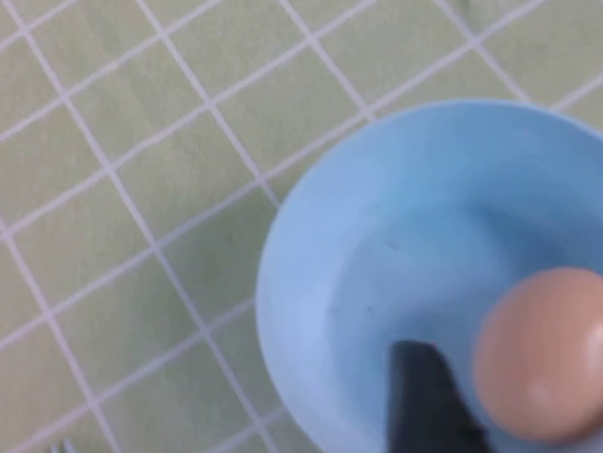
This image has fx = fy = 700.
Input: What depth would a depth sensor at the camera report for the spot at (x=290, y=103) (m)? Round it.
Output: Roughly 0.30 meters.
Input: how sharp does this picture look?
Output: it's fairly soft and blurry, especially on the close-up dark part near the bottom.
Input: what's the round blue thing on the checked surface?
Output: a light blue bowl
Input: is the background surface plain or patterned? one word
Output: patterned
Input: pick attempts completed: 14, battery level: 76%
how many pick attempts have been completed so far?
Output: 14 pick attempts have been completed.
